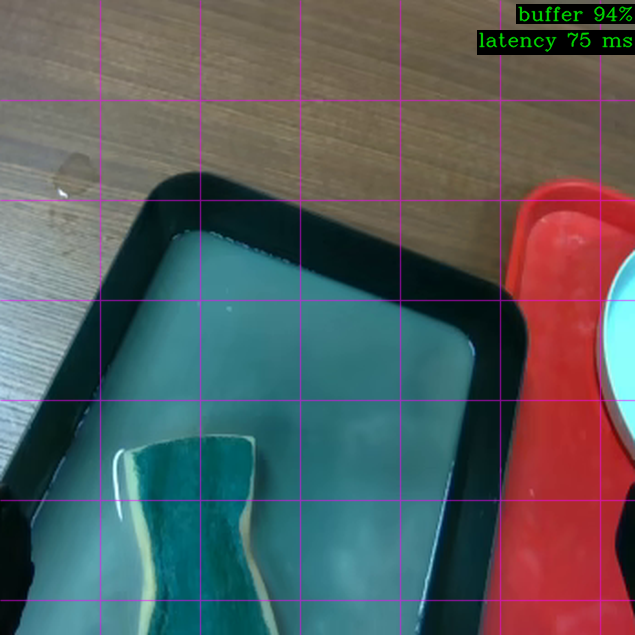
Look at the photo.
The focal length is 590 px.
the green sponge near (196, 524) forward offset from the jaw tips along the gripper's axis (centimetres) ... 10
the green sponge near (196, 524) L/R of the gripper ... left
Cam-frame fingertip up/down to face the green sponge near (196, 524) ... down
